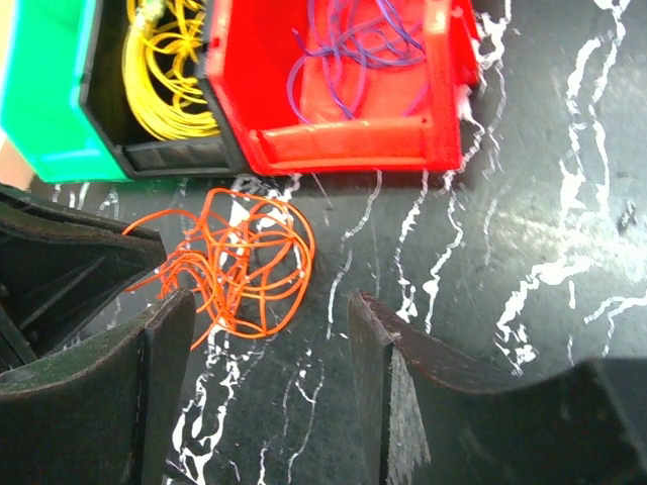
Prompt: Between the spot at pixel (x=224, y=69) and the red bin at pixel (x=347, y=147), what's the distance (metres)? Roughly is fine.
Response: Somewhere around 0.08 m.

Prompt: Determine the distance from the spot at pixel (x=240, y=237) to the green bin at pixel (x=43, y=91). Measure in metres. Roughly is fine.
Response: 0.23 m or so.

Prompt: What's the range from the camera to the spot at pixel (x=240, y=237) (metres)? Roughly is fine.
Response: 0.30 m, roughly.

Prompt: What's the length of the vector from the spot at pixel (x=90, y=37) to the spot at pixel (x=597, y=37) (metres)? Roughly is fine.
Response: About 0.30 m.

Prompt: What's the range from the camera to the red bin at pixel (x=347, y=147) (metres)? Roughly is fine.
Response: Roughly 0.23 m from the viewpoint.

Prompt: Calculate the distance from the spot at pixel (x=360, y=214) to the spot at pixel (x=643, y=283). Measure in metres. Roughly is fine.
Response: approx 0.14 m

